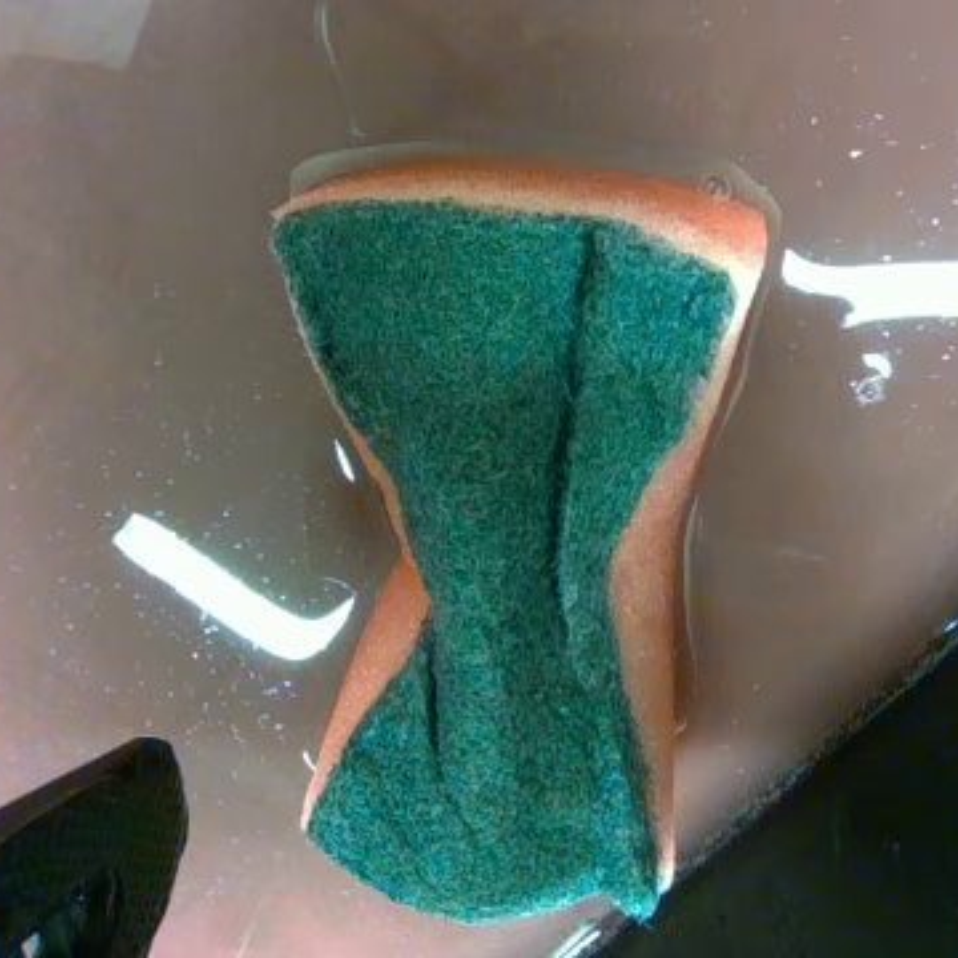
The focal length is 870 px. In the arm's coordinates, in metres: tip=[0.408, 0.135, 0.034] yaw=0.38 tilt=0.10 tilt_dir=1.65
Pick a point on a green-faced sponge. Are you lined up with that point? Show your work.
Green-faced sponge: pixel (509, 536)
Where the gripper would land: (595, 723)
Gap right in the picture ≈ -0.010 m
Gap up in the picture ≈ 0.026 m
Picture right, in the arm's axes = (cos(yaw), sin(yaw)) = (cos(0.38), sin(0.38)) = (0.929, 0.371)
Picture up, in the arm's axes = (-sin(yaw), cos(yaw)) = (-0.371, 0.929)
Move = gap right × picture right + gap up × picture up = -0.010 × (0.929, 0.371) + 0.026 × (-0.371, 0.929) = (-0.019, 0.020) m
Goal = tip + move = (0.408, 0.135) + (-0.019, 0.020) = (0.389, 0.155) m
Length of the move = √((-0.019)² + 0.020²) = 0.028 m
Lined up (within 0.02 m)? 0.028 ≥ 0.02, so no
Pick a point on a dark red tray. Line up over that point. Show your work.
Dark red tray: pixel (19, 400)
Where the gripper would land: (595, 723)
Gap right in the picture ≈ -0.077 m
Gap up in the picture ≈ 0.034 m
Picture right, in the arm's axes = (cos(yaw), sin(yaw)) = (cos(0.38), sin(0.38)) = (0.929, 0.371)
Picture up, in the arm's axes = (-sin(yaw), cos(yaw)) = (-0.371, 0.929)
Move = gap right × picture right + gap up × picture up = -0.077 × (0.929, 0.371) + 0.034 × (-0.371, 0.929) = (-0.084, 0.003) m
Goal = tip + move = (0.408, 0.135) + (-0.084, 0.003) = (0.324, 0.138) m
Length of the move = √((-0.084)² + 0.003²) = 0.084 m
Lined up before moving (within 0.02 m)? 0.084 ≥ 0.02, so no
